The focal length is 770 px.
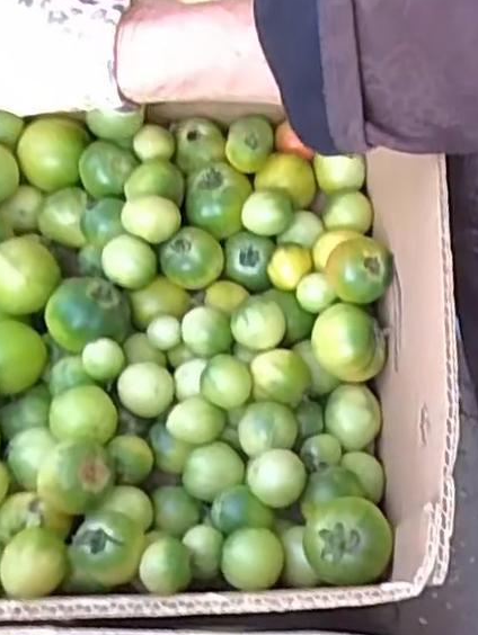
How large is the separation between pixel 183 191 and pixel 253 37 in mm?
191

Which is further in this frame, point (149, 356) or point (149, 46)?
point (149, 356)

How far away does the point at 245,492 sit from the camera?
0.453m

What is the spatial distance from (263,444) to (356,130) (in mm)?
200

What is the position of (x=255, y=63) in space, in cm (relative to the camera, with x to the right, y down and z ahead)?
(0.9, -11.1, 34.9)

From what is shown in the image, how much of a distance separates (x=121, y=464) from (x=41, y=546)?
0.228 feet

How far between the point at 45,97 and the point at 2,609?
22.6cm

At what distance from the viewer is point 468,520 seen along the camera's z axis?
0.499 meters

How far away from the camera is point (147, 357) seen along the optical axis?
51.3 cm

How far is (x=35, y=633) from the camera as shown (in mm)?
301

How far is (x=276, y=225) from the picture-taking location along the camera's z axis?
0.527m

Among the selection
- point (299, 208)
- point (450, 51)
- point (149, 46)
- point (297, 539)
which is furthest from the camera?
point (299, 208)

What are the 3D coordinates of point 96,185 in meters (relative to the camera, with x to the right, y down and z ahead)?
(-0.095, -0.090, 0.555)

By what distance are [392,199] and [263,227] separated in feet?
0.305

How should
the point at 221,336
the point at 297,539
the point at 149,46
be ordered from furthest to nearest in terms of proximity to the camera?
the point at 221,336
the point at 297,539
the point at 149,46

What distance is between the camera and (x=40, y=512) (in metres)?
0.455

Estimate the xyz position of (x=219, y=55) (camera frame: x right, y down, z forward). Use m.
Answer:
(-0.007, -0.114, 0.351)

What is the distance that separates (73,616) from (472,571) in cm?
29.5

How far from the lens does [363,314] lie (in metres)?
0.464

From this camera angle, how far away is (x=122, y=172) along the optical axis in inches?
21.45

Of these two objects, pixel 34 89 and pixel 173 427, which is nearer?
pixel 34 89

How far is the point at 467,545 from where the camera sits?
49.4cm

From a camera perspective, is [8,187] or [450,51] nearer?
[450,51]
